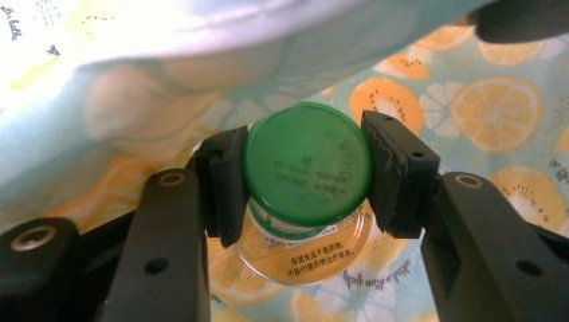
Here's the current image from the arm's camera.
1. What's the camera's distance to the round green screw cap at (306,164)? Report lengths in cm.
roughly 8.9 cm
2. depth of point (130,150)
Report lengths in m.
roughly 0.072 m
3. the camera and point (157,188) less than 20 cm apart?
yes
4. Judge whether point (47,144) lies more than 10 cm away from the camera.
no
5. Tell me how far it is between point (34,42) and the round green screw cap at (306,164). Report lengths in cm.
roughly 19.9 cm
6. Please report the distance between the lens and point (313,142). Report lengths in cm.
roughly 9.2 cm
